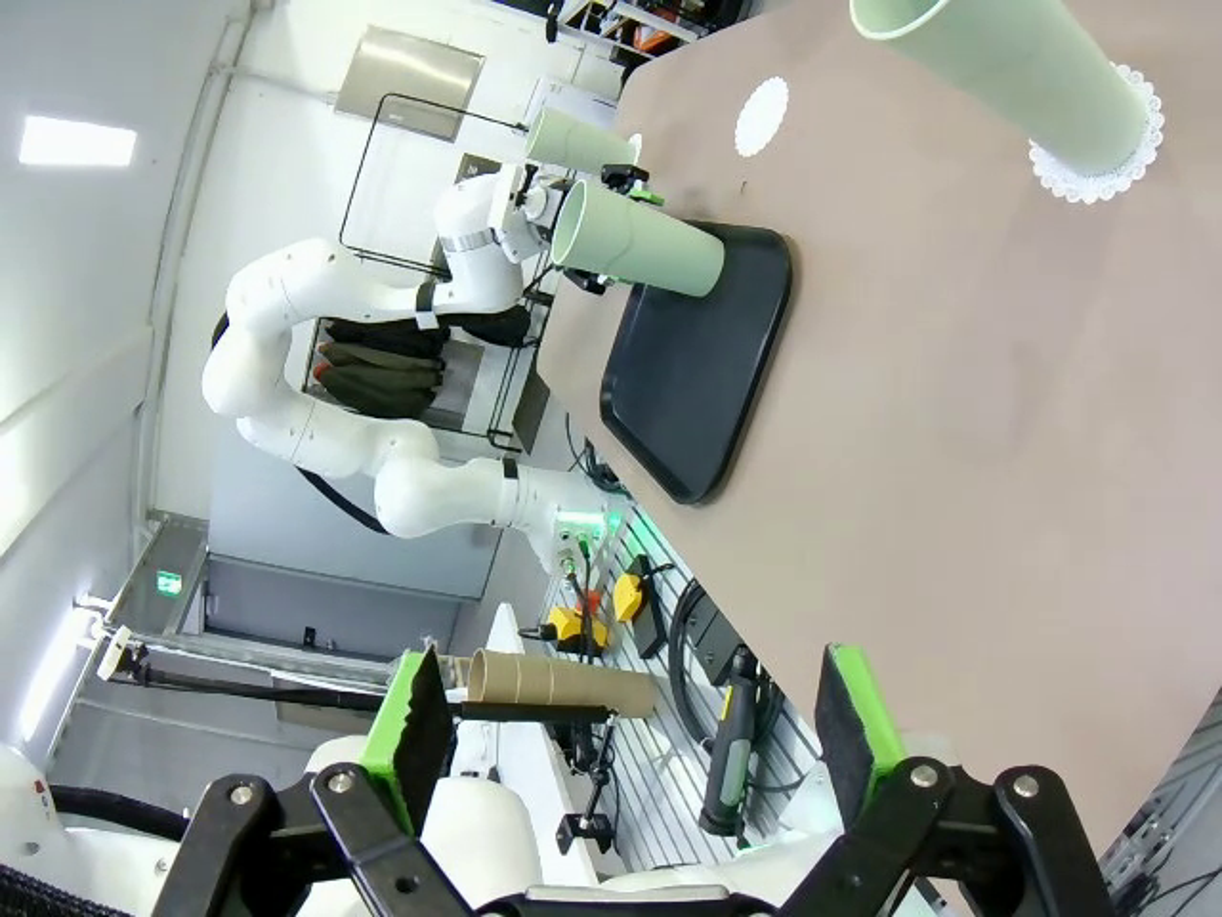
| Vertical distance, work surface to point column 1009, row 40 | 11.9 cm |
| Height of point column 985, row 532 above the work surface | 0.0 cm |
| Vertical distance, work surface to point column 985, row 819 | 22.8 cm |
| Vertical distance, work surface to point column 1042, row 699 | 0.0 cm |
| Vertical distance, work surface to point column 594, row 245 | 14.1 cm |
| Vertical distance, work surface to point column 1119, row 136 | 1.9 cm |
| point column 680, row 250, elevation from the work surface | 5.5 cm |
